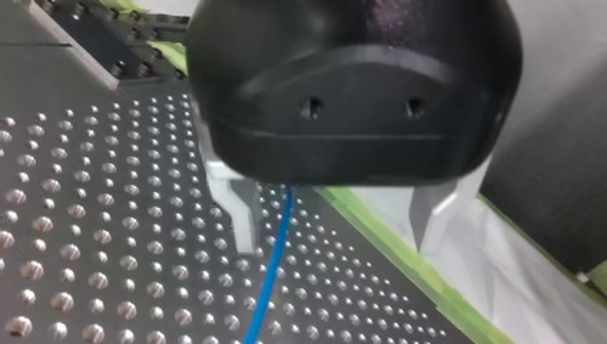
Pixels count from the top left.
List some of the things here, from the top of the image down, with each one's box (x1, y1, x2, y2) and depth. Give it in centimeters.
- black metal plate: [49, 1, 155, 80]; 33.1 cm
- green tape: [147, 42, 188, 75]; 38.8 cm

